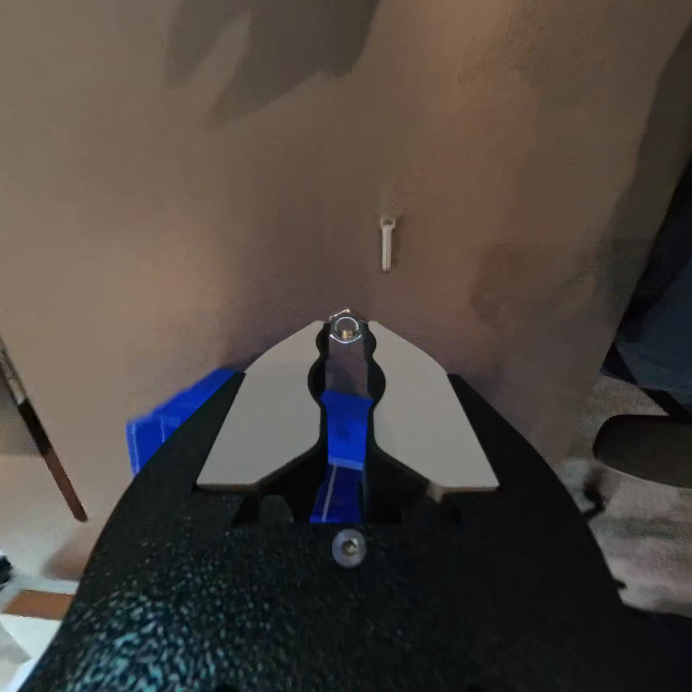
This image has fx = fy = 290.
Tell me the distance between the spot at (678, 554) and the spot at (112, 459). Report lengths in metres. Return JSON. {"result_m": 2.200}
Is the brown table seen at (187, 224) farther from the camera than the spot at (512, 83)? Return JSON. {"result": true}
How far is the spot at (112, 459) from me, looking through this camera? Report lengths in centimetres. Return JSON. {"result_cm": 35.3}
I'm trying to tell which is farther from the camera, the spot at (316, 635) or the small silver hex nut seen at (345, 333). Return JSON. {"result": "small silver hex nut seen at (345, 333)"}
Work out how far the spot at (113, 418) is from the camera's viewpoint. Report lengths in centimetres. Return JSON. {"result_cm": 32.6}
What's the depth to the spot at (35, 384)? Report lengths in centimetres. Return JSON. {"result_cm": 31.6}
